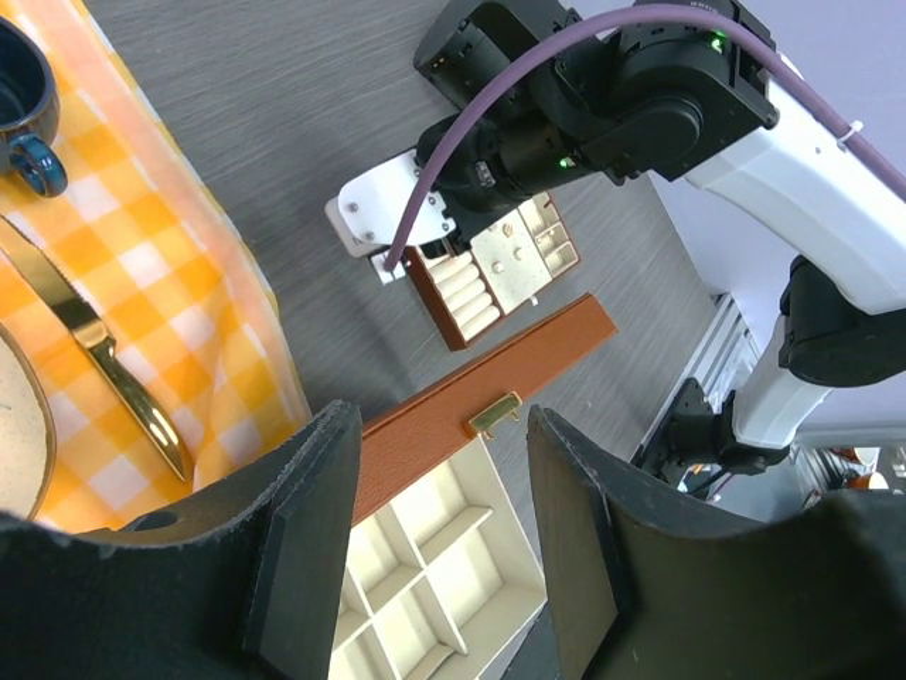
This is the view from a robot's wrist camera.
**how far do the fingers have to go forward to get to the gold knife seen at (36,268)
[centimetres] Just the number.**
17.3

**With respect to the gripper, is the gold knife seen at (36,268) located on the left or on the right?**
left

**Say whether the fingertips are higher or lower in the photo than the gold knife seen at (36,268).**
Lower.

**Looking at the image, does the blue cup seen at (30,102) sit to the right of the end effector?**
Nope.

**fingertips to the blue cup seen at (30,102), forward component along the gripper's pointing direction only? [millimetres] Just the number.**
245

